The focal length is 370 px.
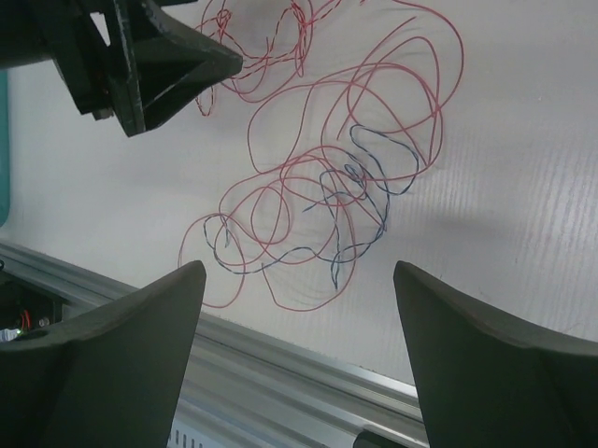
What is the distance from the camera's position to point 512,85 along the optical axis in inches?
8.75

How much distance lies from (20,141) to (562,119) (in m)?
0.606

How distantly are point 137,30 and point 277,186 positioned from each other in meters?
0.164

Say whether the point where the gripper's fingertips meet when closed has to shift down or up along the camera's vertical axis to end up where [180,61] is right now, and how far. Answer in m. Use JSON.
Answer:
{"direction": "up", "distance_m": 0.108}

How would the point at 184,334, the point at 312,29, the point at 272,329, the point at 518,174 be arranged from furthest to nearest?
the point at 272,329
the point at 312,29
the point at 518,174
the point at 184,334

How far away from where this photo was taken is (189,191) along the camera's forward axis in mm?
354

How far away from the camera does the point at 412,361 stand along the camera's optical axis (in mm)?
127

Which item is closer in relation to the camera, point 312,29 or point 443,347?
point 443,347

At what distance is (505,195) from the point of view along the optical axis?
22.9cm

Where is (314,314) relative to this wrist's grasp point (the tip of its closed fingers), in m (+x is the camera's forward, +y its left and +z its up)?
(0.153, -0.013, -0.053)

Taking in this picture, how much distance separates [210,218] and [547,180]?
0.875ft

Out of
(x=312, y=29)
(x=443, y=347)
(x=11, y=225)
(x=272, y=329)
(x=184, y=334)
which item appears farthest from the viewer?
(x=11, y=225)

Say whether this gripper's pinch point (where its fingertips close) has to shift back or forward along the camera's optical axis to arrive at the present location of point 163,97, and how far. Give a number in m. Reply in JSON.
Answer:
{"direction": "forward", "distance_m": 0.059}

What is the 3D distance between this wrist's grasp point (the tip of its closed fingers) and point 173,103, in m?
0.136

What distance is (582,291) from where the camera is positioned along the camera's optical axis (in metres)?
0.215

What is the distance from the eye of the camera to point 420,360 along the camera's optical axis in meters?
0.118

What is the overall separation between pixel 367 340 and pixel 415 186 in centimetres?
12.3

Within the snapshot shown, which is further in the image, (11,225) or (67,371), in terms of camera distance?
(11,225)

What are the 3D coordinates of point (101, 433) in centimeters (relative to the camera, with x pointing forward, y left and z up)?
(7.7, 4.3, -4.4)

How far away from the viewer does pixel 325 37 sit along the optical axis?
0.276m

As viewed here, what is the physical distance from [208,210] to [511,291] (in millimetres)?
256

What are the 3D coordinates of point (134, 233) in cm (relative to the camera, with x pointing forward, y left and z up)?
(39.9, 18.2, -0.5)

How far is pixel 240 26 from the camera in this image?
31.0 centimetres

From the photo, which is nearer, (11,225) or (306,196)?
(306,196)

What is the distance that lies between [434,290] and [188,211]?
11.56 inches

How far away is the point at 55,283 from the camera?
1.577 ft

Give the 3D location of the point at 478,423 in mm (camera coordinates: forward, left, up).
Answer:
(80, -39, -43)
